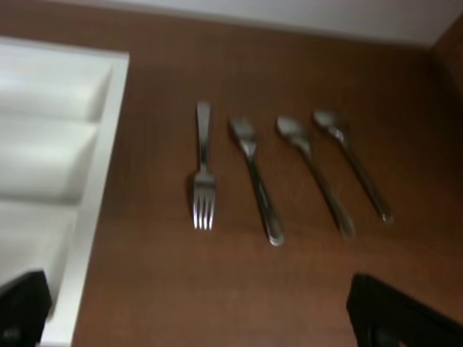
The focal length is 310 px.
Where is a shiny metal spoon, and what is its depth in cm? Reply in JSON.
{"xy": [290, 128], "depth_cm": 44.9}
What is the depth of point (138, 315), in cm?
29.6
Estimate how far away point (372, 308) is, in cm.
8.1
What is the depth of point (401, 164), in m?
0.452
